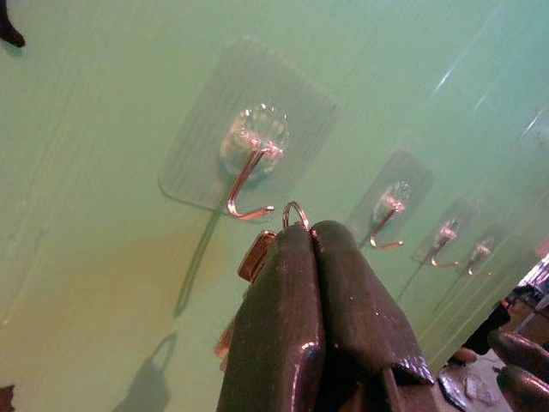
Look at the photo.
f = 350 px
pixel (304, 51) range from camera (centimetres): 12.7
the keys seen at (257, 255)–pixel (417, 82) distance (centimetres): 11.6
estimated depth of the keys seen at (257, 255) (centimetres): 12.7
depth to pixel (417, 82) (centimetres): 16.8
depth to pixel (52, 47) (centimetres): 8.8
